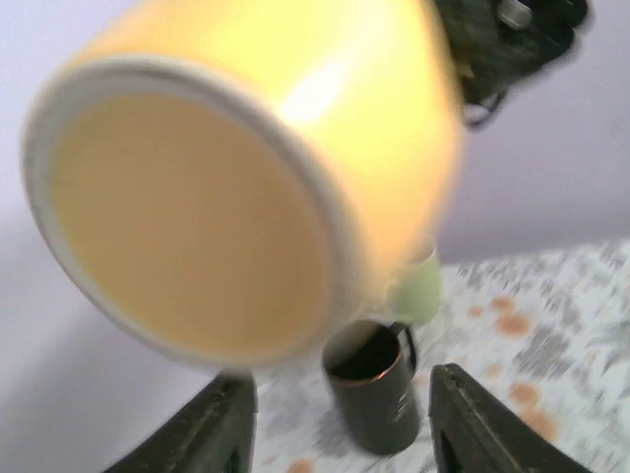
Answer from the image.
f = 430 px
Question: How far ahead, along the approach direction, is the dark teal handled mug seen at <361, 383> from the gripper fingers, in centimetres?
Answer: The dark teal handled mug seen at <361, 383> is 21.8cm ahead.

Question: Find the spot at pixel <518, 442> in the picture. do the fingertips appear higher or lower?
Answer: The fingertips are higher in the picture.

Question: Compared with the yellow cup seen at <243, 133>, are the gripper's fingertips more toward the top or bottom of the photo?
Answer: The gripper's fingertips are nearer the bottom of the photo than the yellow cup seen at <243, 133>.

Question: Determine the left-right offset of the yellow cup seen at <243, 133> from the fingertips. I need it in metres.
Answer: Should be 0.011m to the left.

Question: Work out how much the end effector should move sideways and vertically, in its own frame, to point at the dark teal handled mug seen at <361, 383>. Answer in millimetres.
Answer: To line the gripper up with the dark teal handled mug seen at <361, 383> in its own frame, it should move 20mm to the right and 209mm down.

